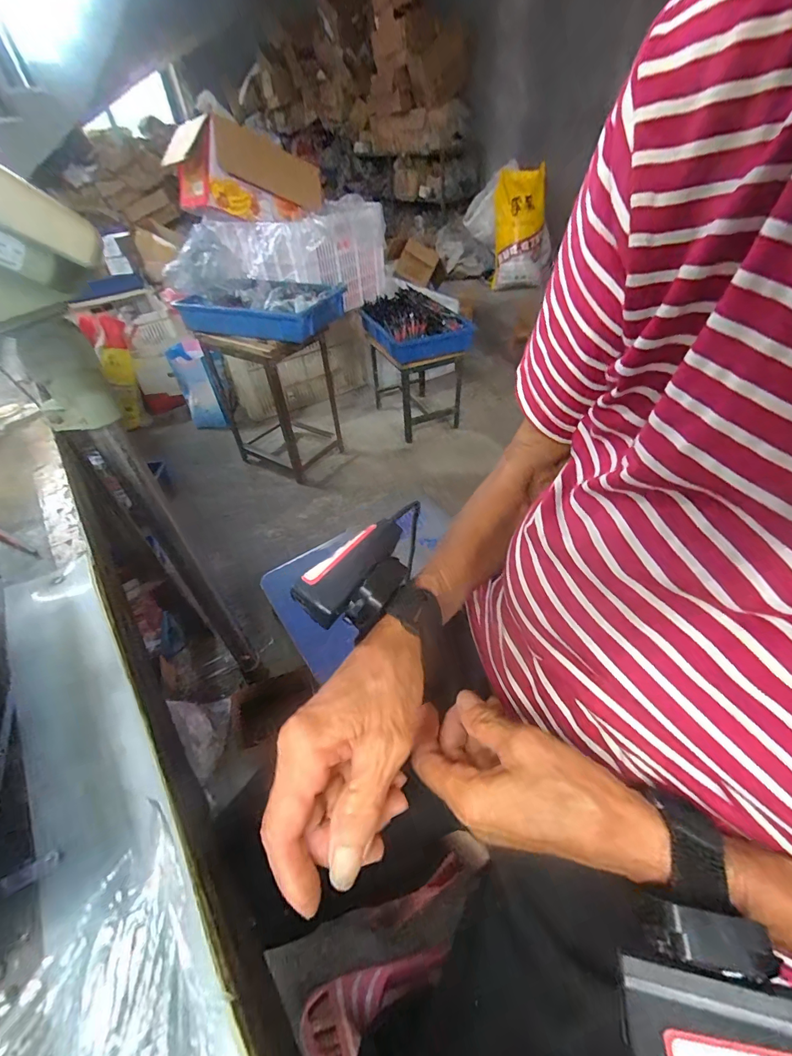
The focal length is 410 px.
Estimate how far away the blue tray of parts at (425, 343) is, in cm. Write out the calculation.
Edges: (369, 304), (454, 355)
True size: about 34.6 cm
Size in pixels = sqrt((454 - 369)^2 + (355 - 304)^2) = 99 px
Depth = focal length * true size / size in pixels = 410 * 34.6 / 99 = 143.3 cm
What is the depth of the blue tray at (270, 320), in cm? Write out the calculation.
Edges: (176, 310), (345, 310)
True size: about 50.2 cm
Size in pixels = 345 - 176 = 169 px
Depth = focal length * true size / size in pixels = 410 * 50.2 / 169 = 121.8 cm
